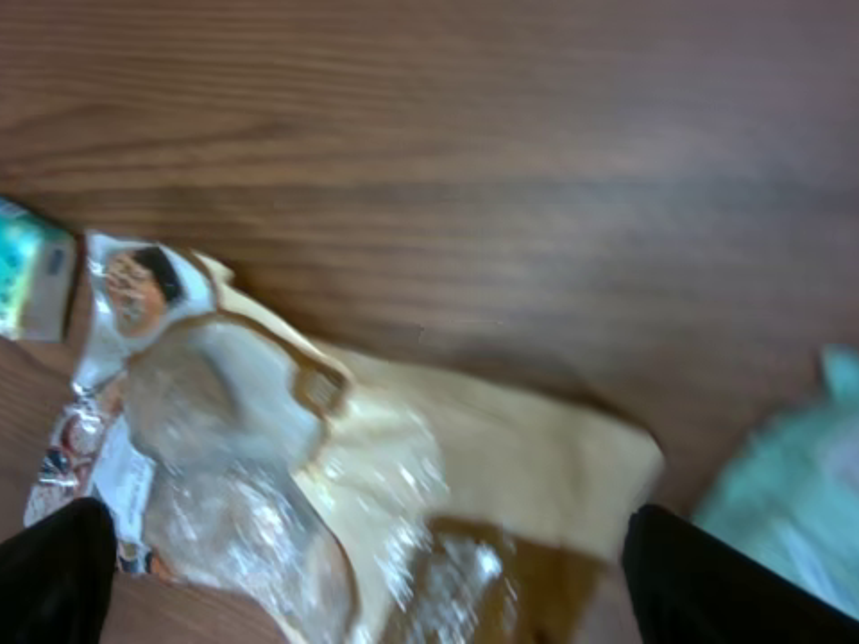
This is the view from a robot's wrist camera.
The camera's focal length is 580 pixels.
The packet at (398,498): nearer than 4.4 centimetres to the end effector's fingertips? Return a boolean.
false

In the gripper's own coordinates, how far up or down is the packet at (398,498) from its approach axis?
down 6.0 centimetres

